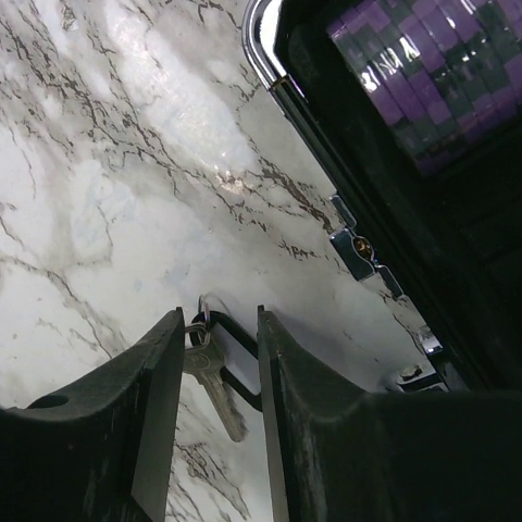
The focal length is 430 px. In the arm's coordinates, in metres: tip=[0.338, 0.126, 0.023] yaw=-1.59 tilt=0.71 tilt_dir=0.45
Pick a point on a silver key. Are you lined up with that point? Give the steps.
Silver key: pixel (204, 361)
Going straight down, the gripper lands at: (229, 311)
Error right in the picture ~ -0.009 m
Error up in the picture ~ -0.020 m
Picture right, in the arm's axes = (cos(yaw), sin(yaw)) = (cos(-1.59), sin(-1.59)) = (-0.019, -1.000)
Picture up, in the arm's axes = (-sin(yaw), cos(yaw)) = (1.000, -0.019)
Move = error right * picture right + error up * picture up = -0.009 * (-0.019, -1.000) + (-0.020) * (1.000, -0.019) = (-0.020, 0.009) m
Goal = tip + move = (0.338, 0.126) + (-0.020, 0.009) = (0.318, 0.135) m
Distance to move = sqrt((-0.020)**2 + 0.009**2) = 0.022 m
Lined up (within 0.02 m)? 0.022 >= 0.02, so no
